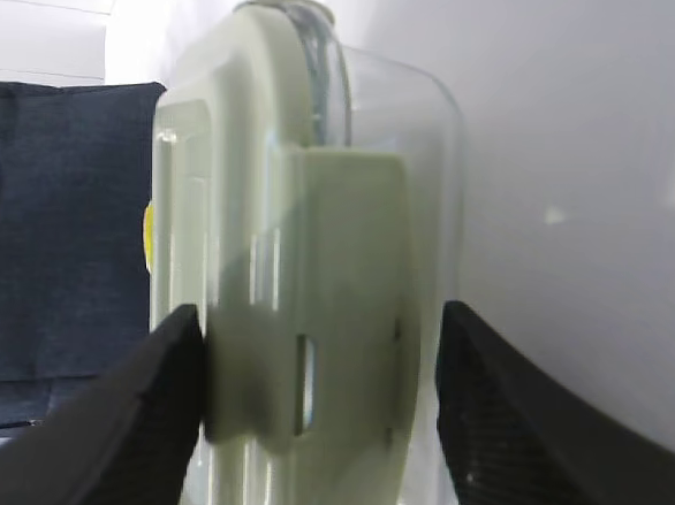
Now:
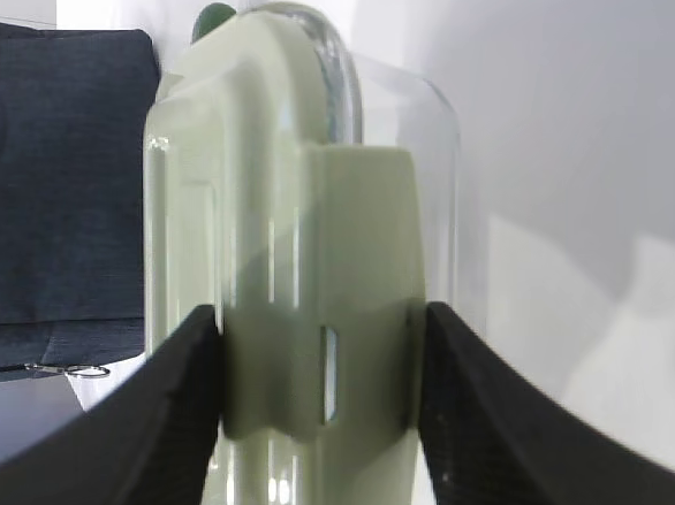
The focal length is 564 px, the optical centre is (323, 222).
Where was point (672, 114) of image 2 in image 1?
[616, 157]
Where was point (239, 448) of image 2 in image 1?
moved
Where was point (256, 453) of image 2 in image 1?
moved
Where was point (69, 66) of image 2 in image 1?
[83, 121]
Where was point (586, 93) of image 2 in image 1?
[526, 134]
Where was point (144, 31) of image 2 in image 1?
[161, 84]
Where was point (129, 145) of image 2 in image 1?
[136, 197]
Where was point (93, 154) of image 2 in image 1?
[99, 207]
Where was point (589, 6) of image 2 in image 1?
[523, 31]
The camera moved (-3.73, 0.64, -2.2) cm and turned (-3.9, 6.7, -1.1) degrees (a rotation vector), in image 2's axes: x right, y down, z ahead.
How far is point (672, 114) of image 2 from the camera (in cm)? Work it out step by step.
Match in image 1: (616, 157)
Lens distortion: small
Without the rotation = (616, 157) rotated by (3.9, -6.7, 1.1) degrees = (540, 127)
Shift in x = 540 - 672 = -132 px
Pixels from centre = 540 - 323 = 217 px
Depth = (focal length * move right - pixels from centre * move ahead) / shift = (564 * (-3.73) - 217 * (-2.2)) / (-132) = (-2103.72 - (-477.4)) / (-132) = -1626.32 / (-132) = 12.3 cm
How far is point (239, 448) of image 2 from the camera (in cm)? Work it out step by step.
Match in image 1: it moved, so can't triangulate
Depth by eye: about 11.1 cm
